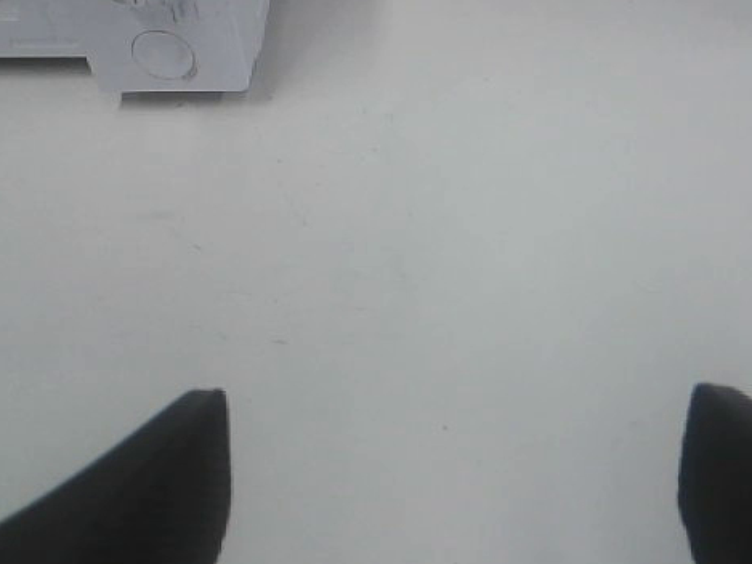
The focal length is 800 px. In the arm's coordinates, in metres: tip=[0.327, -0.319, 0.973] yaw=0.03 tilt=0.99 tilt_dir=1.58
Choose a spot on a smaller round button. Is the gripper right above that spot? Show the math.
Smaller round button: pixel (162, 52)
Going straight down, the gripper lands: below the image
Offset right in the image ≈ -0.159 m
Offset up in the image ≈ 0.327 m
Image right, in the arm's axes = (cos(yaw), sin(yaw)) = (cos(0.03), sin(0.03)) = (1.000, 0.030)
Image up, in the arm's axes = (-sin(yaw), cos(yaw)) = (-0.030, 1.000)
Move = offset right * image right + offset up * image up = -0.159 * (1.000, 0.030) + 0.327 * (-0.030, 1.000) = (-0.169, 0.322) m
Goal = tip + move = (0.327, -0.319) + (-0.169, 0.322) = (0.158, 0.003) m
Length of the move = sqrt((-0.169)^2 + 0.322^2) = 0.364 m
Lined up (within 0.02 m)? 0.364 >= 0.02, so no
